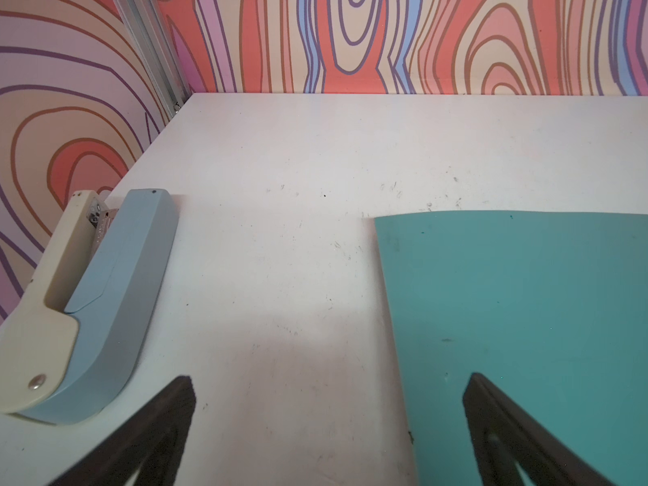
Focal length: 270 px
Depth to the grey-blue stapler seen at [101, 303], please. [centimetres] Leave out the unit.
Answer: 15.4
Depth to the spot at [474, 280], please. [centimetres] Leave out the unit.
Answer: 19.0
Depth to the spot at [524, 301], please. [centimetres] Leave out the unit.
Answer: 17.9
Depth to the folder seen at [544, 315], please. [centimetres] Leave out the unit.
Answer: 17.3
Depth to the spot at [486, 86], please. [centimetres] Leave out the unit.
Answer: 37.8
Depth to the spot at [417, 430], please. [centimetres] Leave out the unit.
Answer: 14.1
